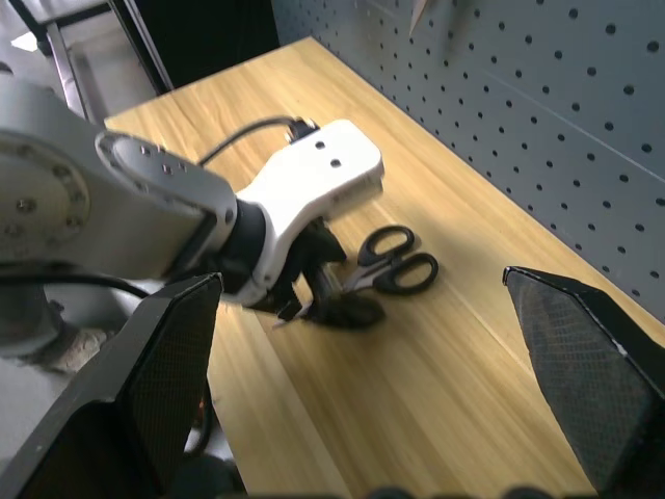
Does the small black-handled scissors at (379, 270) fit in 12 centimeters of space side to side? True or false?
true

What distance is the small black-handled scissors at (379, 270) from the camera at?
32.5 centimeters

